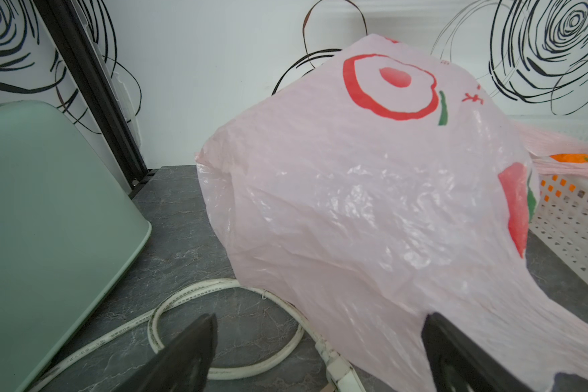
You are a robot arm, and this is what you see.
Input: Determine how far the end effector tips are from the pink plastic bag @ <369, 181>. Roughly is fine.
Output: 61 mm.
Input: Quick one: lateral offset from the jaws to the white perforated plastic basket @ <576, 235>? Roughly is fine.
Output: Right: 315 mm.
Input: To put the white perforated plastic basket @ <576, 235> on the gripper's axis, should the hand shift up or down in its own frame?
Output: Down.
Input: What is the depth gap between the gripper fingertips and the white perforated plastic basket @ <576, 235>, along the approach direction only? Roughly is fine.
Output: 160 mm.
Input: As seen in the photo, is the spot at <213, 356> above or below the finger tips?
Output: Below.
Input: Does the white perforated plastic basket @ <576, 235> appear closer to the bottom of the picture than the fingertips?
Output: No.
